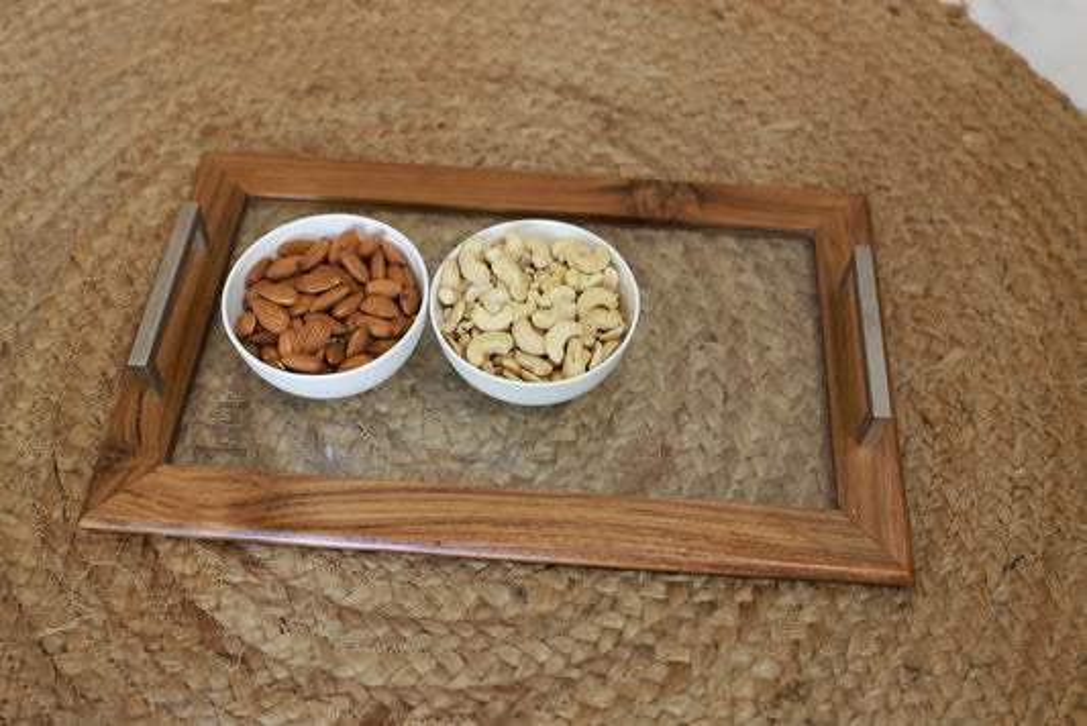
<question>Could you tell me the width of the bowl of almonds near (327, 304)? Tell me briefly.</question>
<answer>My estimate is 10.9 cm.</answer>
<question>From this vantage point, how far off is the rectangular wooden tray near (484, 508)? Tell me briefly.</question>
<answer>About 79.7 cm from the camera.</answer>
<question>Along whichever side is longest, how long is the clear glass panel near (620, 435)? Tell me briefly.</question>
<answer>I'd put the clear glass panel near (620, 435) at 33.8 cm.</answer>
<question>Estimate the white ceramic bowl near (547, 386)'s real width, not how big it looks in the image. Tell me briefly.</question>
<answer>I'd put it at 10.3 cm.</answer>
<question>How wide is the bowl of cashews near (535, 310), for grasping purposes? Tell me briefly.</question>
<answer>About 10.9 cm, judging by the image.</answer>
<question>What's the camera depth reading for the bowl of almonds near (327, 304)? Tell me briefly.</question>
<answer>It's 82.7 cm away.</answer>
